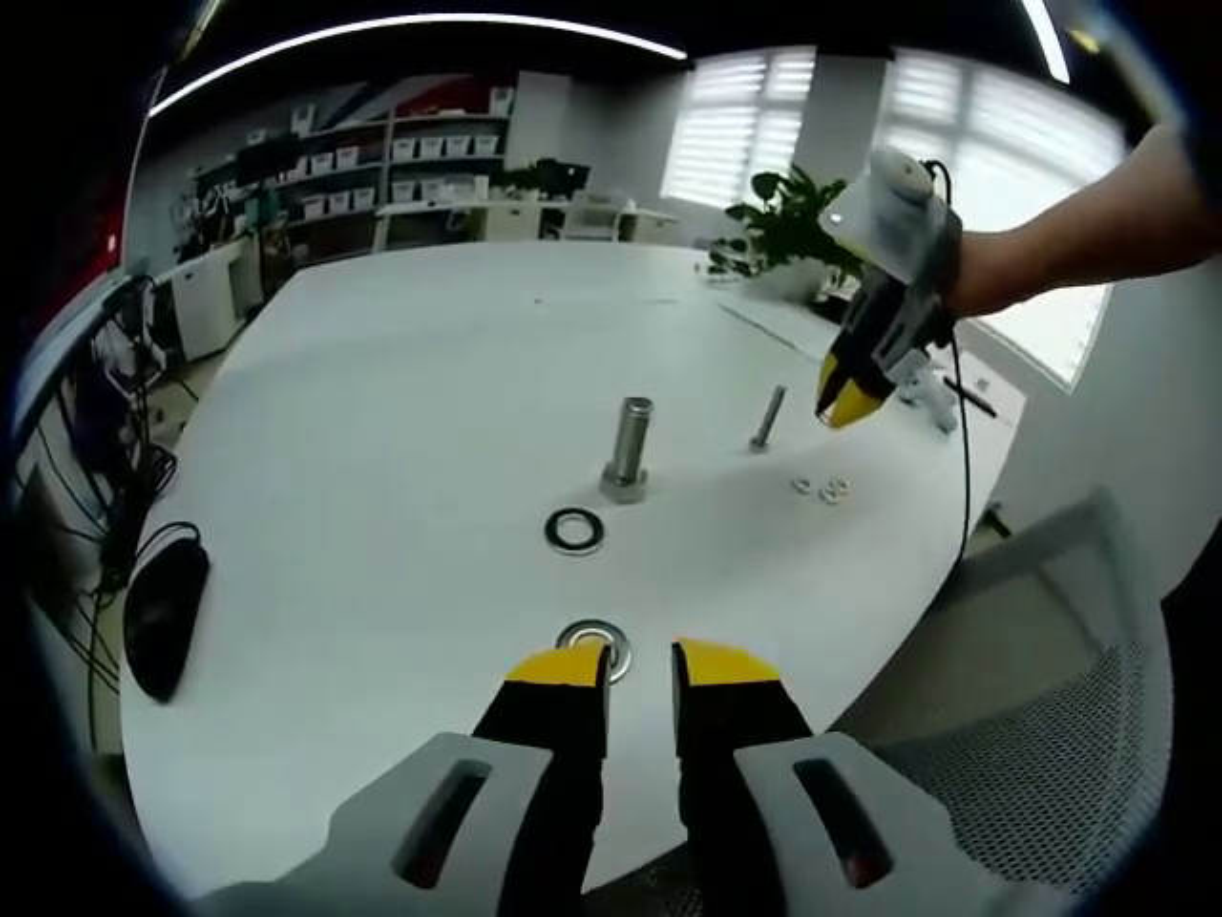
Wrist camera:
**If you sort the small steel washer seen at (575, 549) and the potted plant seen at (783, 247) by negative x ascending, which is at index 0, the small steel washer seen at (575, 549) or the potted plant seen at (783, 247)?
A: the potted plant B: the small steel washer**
A

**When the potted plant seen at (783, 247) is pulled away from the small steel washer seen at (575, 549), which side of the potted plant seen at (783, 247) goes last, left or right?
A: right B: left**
B

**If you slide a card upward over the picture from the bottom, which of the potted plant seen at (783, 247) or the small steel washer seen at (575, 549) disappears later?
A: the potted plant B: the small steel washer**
A

